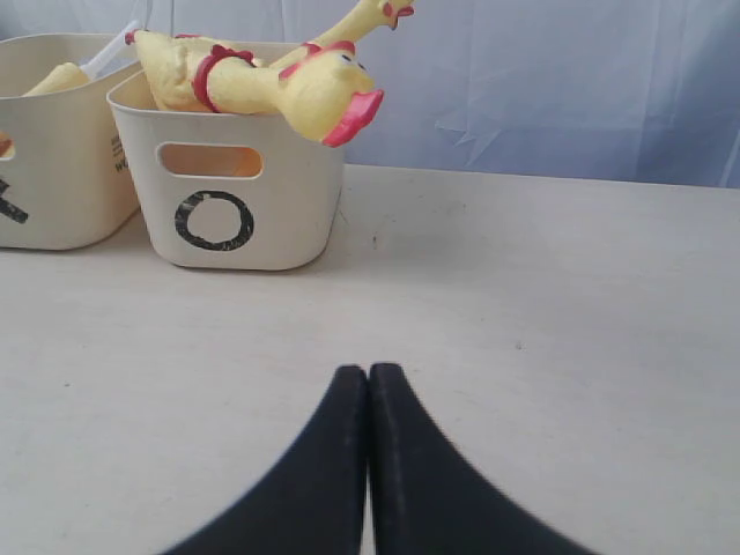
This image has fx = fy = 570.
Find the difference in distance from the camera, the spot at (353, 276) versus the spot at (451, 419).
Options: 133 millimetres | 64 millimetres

133 millimetres

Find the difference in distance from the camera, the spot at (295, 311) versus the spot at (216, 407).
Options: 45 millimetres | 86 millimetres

86 millimetres

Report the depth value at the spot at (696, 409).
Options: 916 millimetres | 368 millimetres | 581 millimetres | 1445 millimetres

368 millimetres

